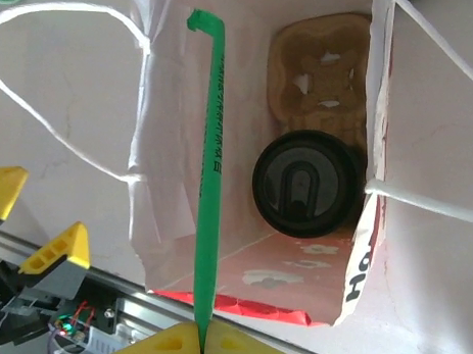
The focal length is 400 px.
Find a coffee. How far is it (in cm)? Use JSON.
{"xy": [308, 183], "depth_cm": 32.0}
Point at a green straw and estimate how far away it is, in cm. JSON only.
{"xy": [210, 150], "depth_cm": 11.5}
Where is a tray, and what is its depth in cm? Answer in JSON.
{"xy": [323, 53], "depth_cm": 41.1}
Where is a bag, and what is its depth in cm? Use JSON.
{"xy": [160, 109], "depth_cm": 24.6}
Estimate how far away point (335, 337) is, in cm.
44.1
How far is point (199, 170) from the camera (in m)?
0.29
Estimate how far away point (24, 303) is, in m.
0.34
